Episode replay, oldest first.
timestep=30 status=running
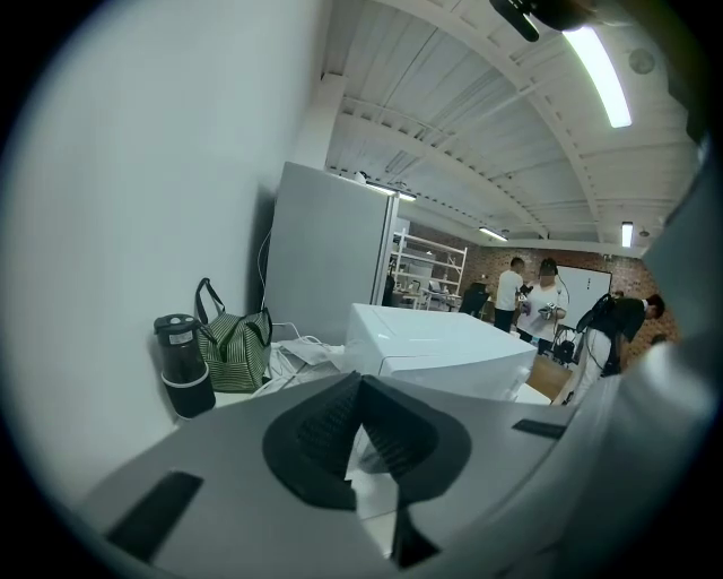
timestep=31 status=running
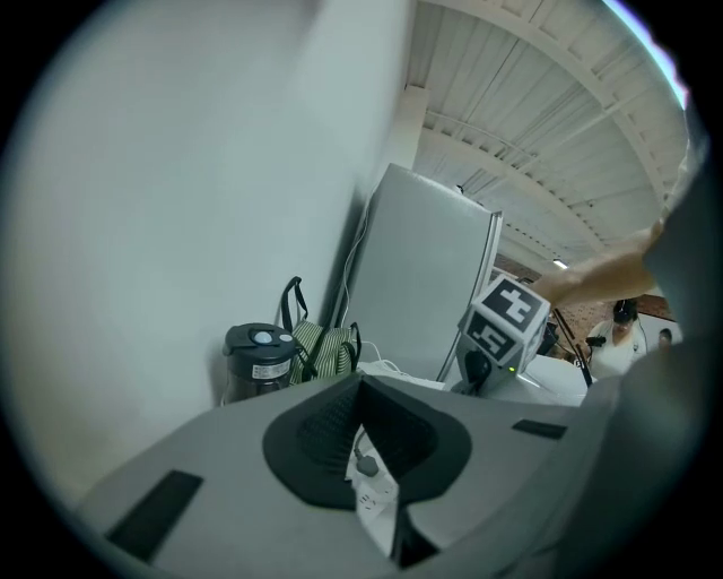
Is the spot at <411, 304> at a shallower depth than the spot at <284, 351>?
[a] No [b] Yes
a
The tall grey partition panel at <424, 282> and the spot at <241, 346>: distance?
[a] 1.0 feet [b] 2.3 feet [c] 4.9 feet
b
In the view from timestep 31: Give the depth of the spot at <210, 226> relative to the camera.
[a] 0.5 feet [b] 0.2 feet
a
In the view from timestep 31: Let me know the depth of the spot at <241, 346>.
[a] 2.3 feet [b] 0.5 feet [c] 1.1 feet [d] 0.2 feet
b
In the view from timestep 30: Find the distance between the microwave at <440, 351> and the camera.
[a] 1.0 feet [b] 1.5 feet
a
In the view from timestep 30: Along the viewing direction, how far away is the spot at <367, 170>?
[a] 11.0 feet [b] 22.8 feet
a
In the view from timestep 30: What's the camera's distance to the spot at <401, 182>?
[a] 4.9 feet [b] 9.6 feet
b
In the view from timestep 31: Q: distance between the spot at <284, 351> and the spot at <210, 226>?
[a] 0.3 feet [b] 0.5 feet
b
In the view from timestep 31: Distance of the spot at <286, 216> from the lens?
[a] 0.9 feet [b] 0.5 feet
a
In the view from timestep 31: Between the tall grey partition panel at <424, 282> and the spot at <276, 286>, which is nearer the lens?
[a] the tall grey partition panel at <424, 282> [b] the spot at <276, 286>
b
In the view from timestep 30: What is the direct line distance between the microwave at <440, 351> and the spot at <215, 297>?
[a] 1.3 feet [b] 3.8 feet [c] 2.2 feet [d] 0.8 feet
c
